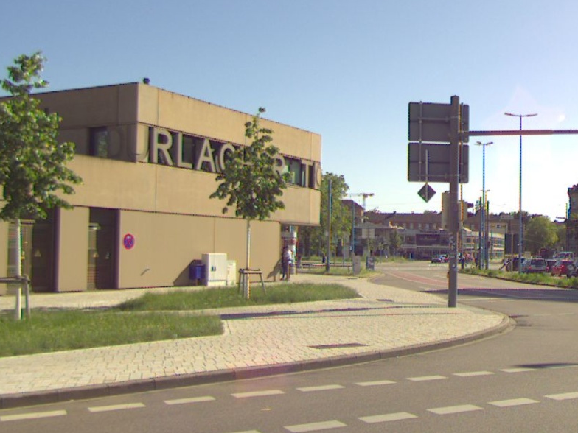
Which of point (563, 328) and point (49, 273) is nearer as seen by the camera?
point (563, 328)

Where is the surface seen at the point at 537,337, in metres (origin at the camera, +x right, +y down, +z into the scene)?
(4.25, 2.02, 11.98)

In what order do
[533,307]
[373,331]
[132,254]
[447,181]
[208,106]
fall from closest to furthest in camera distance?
1. [373,331]
2. [533,307]
3. [447,181]
4. [132,254]
5. [208,106]

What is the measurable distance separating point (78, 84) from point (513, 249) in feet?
122

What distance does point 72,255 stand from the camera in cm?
2671

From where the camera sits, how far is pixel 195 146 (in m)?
31.8

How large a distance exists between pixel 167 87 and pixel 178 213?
16.0 feet

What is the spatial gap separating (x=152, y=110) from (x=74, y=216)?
5.36m

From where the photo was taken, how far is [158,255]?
1177 inches

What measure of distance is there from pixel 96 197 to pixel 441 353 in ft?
63.4

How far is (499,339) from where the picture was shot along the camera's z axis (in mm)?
11998

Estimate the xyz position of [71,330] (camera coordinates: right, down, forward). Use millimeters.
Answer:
(-3431, 1781, 12634)

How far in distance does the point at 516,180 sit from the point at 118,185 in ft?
113

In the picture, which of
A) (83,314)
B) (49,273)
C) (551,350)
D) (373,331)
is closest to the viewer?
(551,350)

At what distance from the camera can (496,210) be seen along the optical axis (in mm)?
75275

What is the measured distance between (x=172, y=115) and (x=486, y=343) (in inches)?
842

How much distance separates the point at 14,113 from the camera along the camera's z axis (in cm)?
1663

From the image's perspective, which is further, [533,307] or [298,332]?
[533,307]

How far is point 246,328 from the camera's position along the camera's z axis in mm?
14035

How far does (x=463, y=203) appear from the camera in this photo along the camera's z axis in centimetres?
2154

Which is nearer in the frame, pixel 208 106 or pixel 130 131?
pixel 130 131

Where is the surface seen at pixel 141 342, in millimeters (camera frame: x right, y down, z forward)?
(-2260, 1913, 12062)

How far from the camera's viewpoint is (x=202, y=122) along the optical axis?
1264 inches
